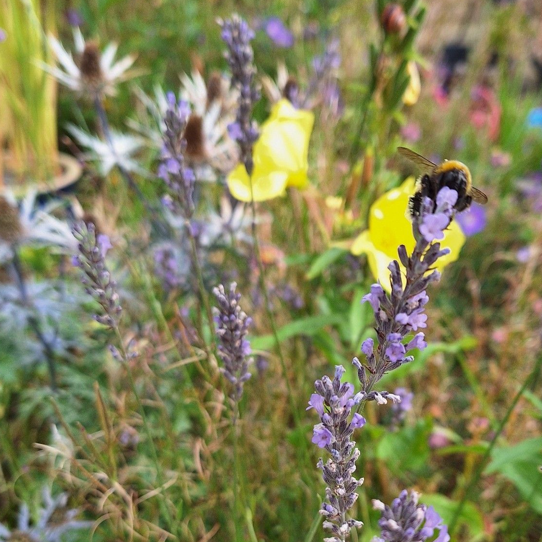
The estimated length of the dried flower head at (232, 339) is 4.0 centimetres.
